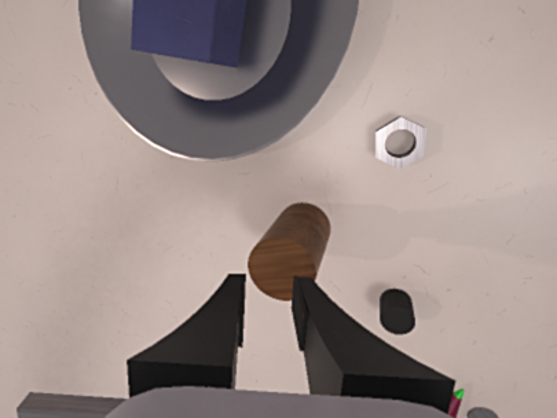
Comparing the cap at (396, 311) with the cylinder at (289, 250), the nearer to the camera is the cylinder.
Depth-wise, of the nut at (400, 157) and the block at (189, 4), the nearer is the block.
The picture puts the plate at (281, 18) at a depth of 21.2 cm.
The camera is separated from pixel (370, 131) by 22.3 cm.
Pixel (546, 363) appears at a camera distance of 24.0 cm.
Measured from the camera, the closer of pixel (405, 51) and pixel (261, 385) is pixel (405, 51).
